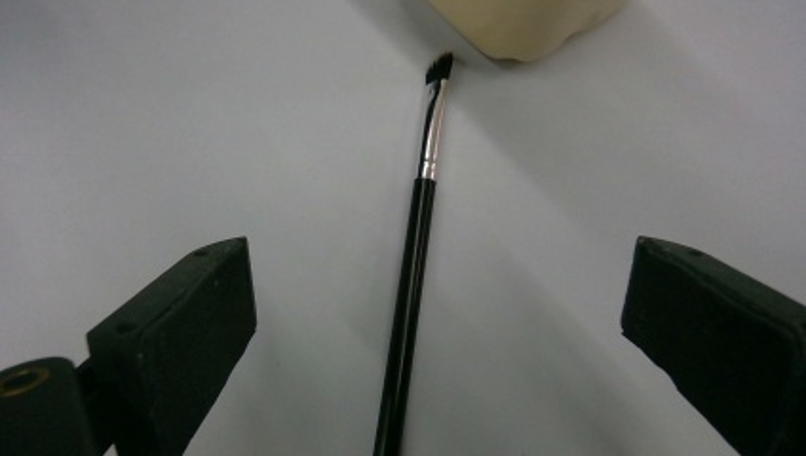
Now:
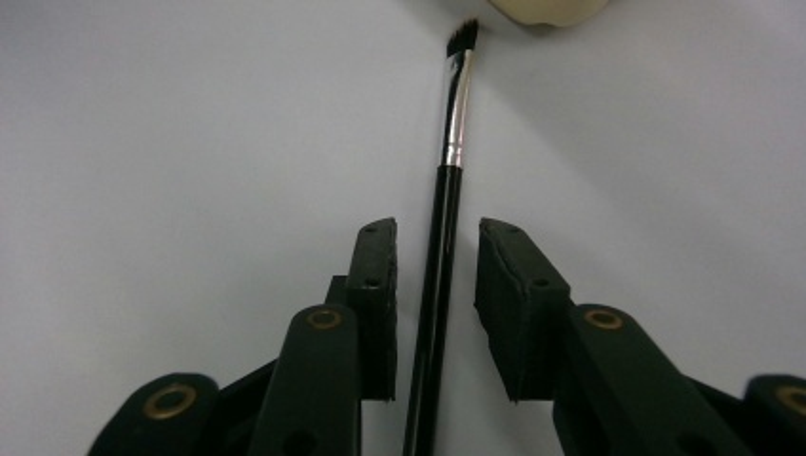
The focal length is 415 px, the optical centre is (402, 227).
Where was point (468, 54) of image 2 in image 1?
[443, 82]
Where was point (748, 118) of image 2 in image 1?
[686, 145]
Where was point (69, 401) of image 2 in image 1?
hidden
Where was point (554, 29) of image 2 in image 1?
[519, 63]
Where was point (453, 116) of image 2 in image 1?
[429, 136]
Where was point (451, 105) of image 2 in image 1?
[428, 126]
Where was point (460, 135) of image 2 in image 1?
[435, 153]
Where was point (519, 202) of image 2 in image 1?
[486, 213]
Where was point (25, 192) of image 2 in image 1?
[38, 195]
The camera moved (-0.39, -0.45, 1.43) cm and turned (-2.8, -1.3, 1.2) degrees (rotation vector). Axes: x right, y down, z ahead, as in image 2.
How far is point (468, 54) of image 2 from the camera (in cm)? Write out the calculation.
In image 1: (443, 82)
Lens distortion: small
With the camera's turn undone = (443, 82) rotated by (2.8, 1.3, -1.2) degrees = (450, 57)
Parallax in x = 450 - 468 = -18 px
Pixels from centre = 450 - 402 = 48 px
Depth = (focal length * move right - pixels from centre * move ahead) / parallax = (415 * (-0.39) - 48 * 1.43) / (-18) = (-161.85 - 68.64) / (-18) = -230.49 / (-18) = 12.8 cm
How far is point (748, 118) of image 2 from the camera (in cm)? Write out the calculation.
In image 1: (686, 145)
Lens distortion: small
With the camera's turn undone = (686, 145) rotated by (2.8, 1.3, -1.2) degrees = (701, 116)
Parallax in x = 701 - 748 = -47 px
Pixels from centre = 701 - 402 = 299 px
Depth = (focal length * move right - pixels from centre * move ahead) / parallax = (415 * (-0.39) - 299 * 1.43) / (-47) = (-161.85 - 427.57) / (-47) = -589.42 / (-47) = 12.5 cm
